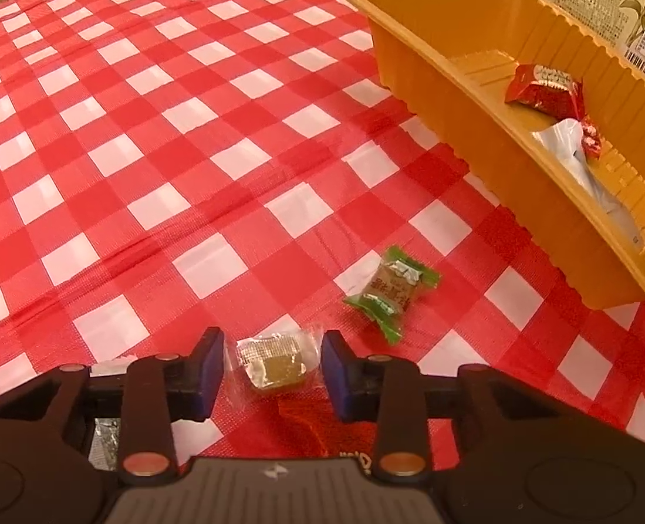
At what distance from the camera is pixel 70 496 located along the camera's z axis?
1.92 inches

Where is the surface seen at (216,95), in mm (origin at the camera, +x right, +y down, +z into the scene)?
(-70, -111, 272)

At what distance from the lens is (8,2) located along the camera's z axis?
1.141 ft

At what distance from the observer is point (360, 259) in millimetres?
216

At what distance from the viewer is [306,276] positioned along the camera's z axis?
207 millimetres

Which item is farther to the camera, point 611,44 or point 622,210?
point 611,44

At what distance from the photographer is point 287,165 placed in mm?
241

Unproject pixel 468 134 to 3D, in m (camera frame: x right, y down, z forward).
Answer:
(0.085, -0.071, 0.234)

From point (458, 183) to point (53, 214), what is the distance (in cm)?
23.5

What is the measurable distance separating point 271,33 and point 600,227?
28.8 centimetres

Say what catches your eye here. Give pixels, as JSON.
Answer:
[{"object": "clear-wrapped amber candy", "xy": [276, 364]}]

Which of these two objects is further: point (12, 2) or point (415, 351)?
point (12, 2)

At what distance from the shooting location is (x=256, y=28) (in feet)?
1.077

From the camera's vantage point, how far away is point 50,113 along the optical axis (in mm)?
251

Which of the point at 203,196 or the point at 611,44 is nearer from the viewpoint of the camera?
the point at 203,196

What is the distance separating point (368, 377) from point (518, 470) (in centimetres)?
5.0

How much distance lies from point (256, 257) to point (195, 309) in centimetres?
3.9

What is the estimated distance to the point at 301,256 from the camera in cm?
21.2
